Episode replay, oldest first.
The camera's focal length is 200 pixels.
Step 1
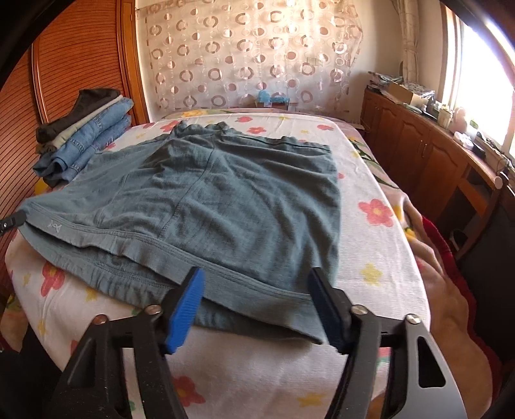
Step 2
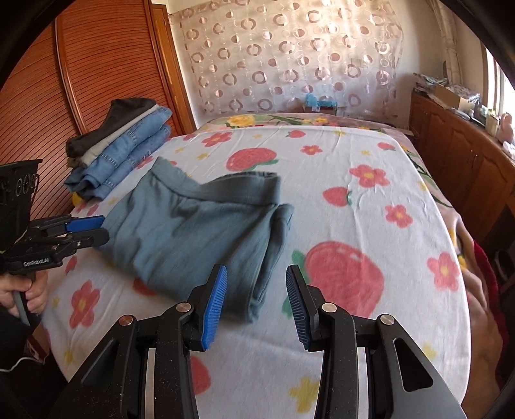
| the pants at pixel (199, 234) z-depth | 19.1cm. |
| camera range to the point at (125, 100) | 36.1cm. |
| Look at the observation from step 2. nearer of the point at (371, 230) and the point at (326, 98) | The point at (371, 230). |
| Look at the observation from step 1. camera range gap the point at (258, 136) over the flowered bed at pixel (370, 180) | 6.4cm. |
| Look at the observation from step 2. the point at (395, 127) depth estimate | 148.5cm. |
